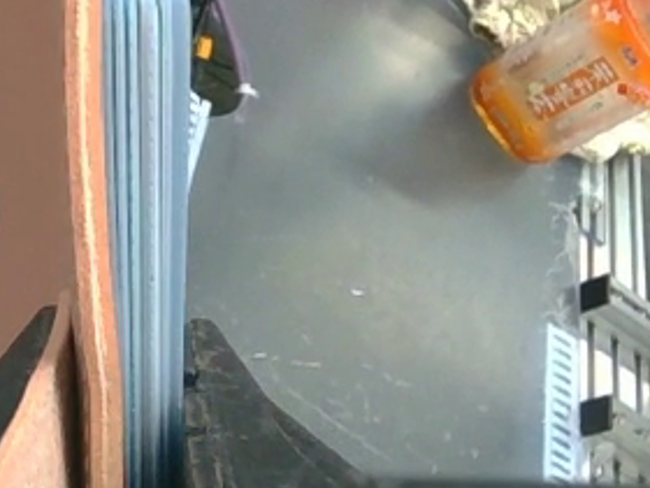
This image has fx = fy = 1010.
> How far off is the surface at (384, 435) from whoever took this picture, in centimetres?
approx. 68 cm
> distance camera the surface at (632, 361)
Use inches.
approx. 36 in
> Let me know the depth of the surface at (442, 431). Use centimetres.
approx. 72 cm
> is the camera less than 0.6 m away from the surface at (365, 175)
no
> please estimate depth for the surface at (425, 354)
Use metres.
approx. 0.74 m
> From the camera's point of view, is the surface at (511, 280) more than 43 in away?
no
